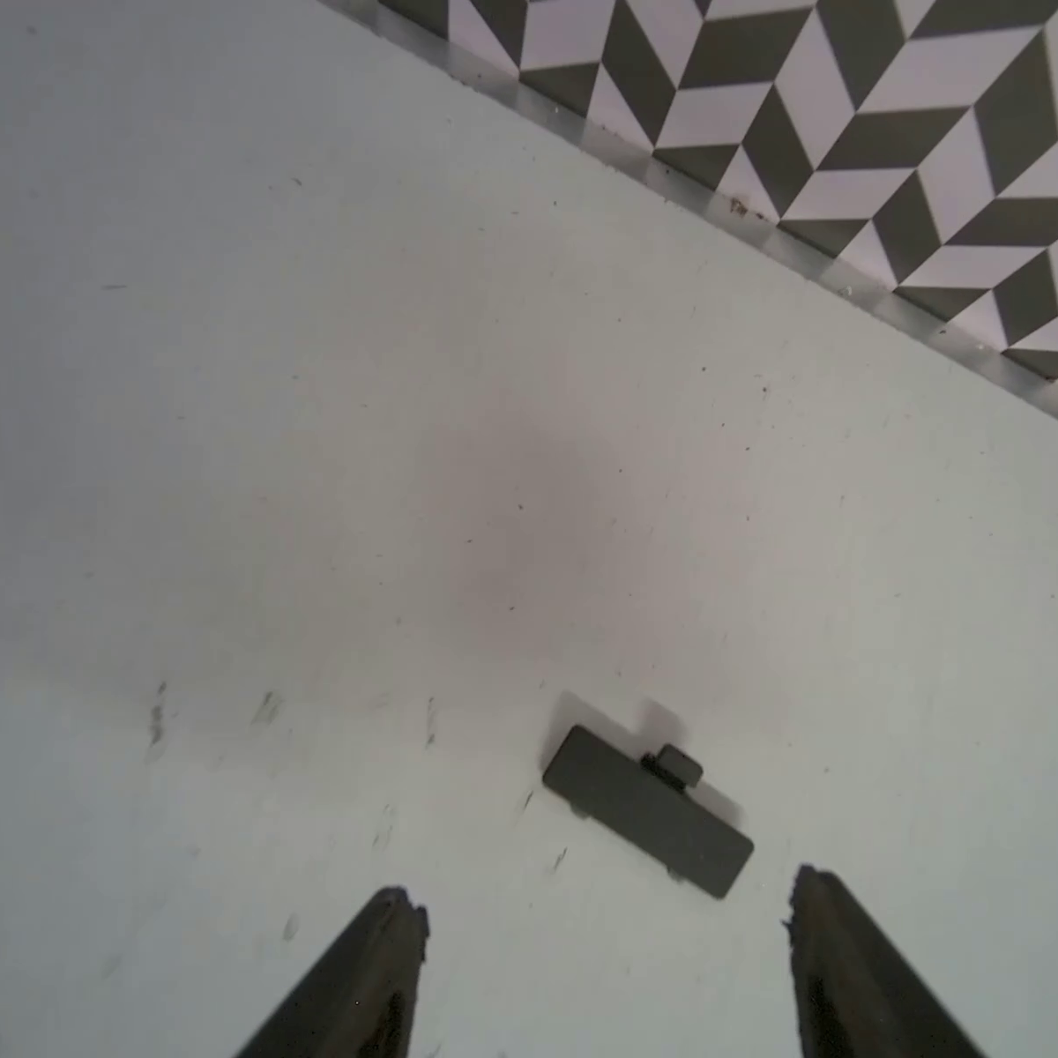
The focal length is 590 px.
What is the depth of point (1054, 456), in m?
0.240
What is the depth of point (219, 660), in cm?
15.6
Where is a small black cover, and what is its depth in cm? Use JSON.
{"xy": [649, 819], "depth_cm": 17.2}
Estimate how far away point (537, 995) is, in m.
0.157
